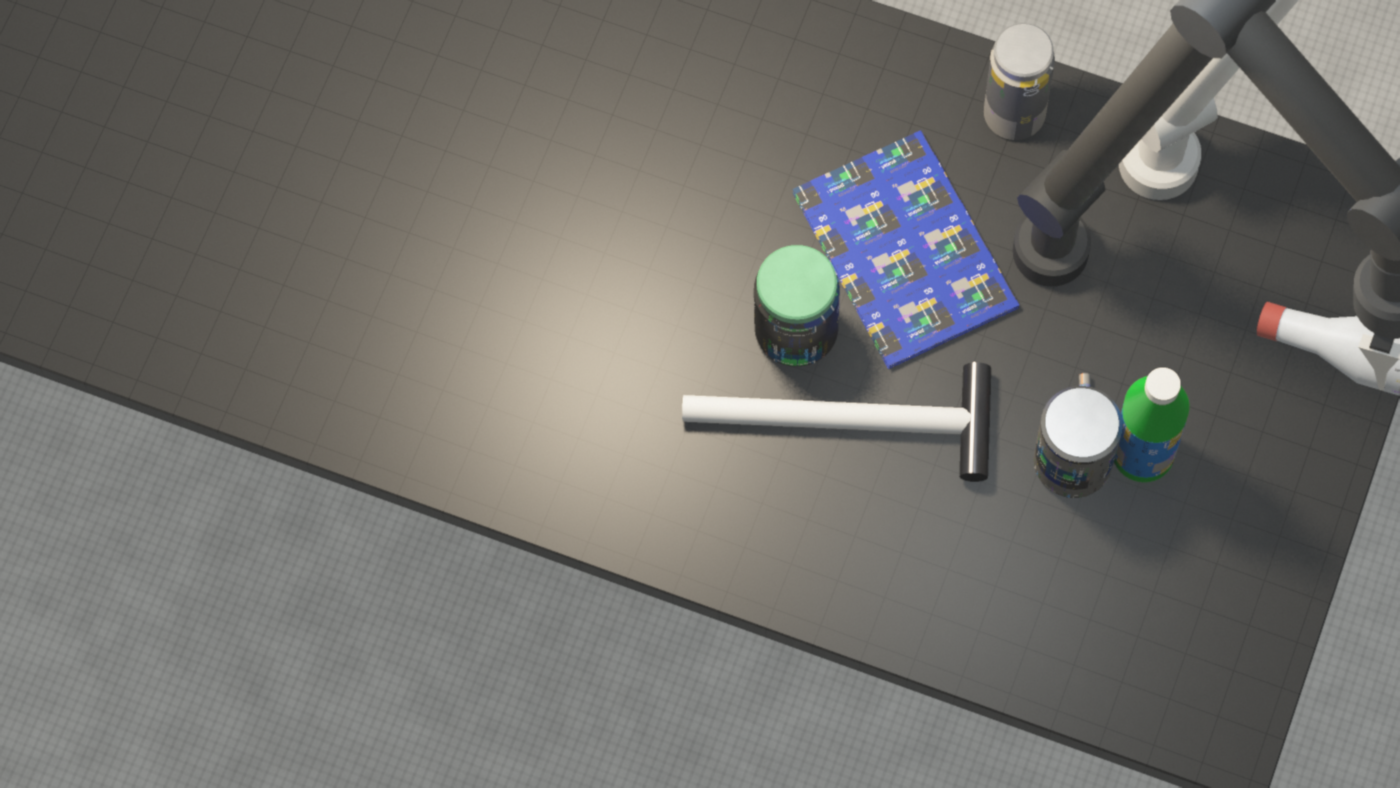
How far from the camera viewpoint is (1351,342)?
9.683 ft

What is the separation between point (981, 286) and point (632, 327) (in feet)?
1.100

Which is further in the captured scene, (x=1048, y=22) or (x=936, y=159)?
(x=1048, y=22)

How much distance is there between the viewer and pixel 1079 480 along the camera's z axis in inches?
127.17

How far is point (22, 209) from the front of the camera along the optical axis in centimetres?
340.8

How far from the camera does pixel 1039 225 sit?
10.653 ft

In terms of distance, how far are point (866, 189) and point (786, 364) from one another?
0.196 metres

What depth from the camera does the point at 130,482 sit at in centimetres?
425.5

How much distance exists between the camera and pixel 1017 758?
161.88 inches

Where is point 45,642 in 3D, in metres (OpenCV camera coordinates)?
(-0.781, 0.297, 4.187)

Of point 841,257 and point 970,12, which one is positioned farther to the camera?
point 970,12

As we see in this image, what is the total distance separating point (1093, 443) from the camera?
3.184 metres

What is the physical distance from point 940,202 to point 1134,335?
0.227 metres

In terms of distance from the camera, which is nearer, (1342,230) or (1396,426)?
(1342,230)

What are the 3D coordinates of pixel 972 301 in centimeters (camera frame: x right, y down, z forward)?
(26.0, -8.8, 334.3)

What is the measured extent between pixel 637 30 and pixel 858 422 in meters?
0.471

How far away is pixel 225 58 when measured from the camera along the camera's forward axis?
346.0 centimetres
